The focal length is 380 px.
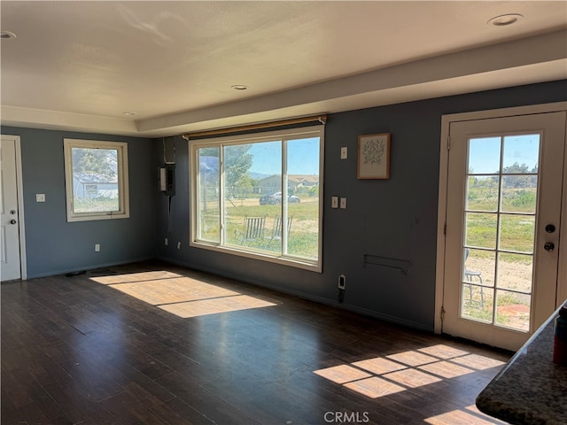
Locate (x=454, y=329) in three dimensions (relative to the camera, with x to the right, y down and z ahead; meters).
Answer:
(1.52, 1.05, 3.38)

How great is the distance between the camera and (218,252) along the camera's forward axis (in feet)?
18.6

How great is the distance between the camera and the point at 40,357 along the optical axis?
9.84 feet

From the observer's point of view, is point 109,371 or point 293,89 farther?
point 293,89

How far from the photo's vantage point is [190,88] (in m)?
3.76

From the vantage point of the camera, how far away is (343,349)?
124 inches

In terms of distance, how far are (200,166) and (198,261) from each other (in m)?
1.51

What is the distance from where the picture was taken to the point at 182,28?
2279 millimetres

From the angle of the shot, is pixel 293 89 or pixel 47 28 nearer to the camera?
pixel 47 28

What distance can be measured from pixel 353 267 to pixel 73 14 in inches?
128

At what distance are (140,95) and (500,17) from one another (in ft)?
11.0

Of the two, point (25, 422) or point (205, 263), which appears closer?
point (25, 422)

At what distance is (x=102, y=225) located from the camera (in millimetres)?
6148

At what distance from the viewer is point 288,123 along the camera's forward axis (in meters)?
4.54

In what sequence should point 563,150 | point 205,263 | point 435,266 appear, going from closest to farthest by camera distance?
point 563,150 < point 435,266 < point 205,263

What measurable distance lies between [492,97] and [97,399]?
12.0ft

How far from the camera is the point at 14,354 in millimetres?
3041

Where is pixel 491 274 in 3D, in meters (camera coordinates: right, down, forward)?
(1.73, 0.51, 3.16)

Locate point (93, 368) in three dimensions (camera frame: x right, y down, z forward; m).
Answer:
(-1.42, 1.16, 2.82)

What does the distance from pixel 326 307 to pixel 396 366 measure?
1408 mm

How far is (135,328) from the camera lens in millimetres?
3611

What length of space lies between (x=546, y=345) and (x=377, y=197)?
2779 millimetres

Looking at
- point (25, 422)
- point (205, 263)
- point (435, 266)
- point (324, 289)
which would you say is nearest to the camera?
point (25, 422)
